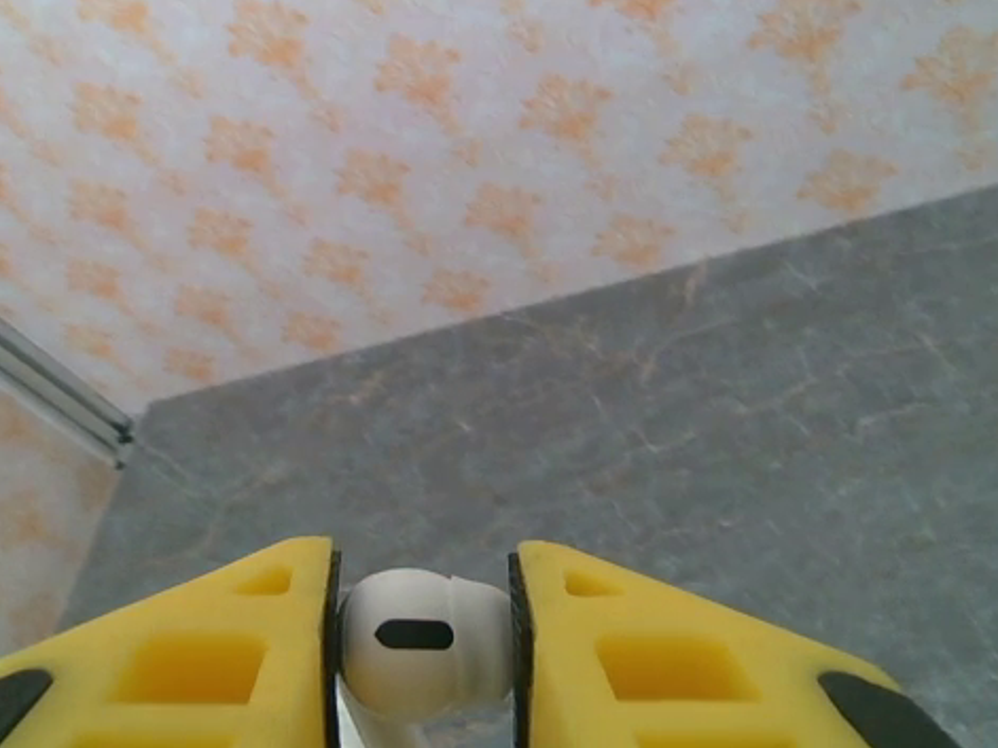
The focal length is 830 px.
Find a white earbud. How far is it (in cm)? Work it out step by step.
Pixel: (426, 643)
Edges: (426, 573), (426, 719)
Apparent size = 719 - 573 = 146 px
Real size ~ 1.4 cm
Depth = focal length * real size / apparent size = 830 * 1.4 / 146 = 8.0 cm
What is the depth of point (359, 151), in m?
0.56
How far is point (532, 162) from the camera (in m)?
0.55
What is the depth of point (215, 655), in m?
0.07
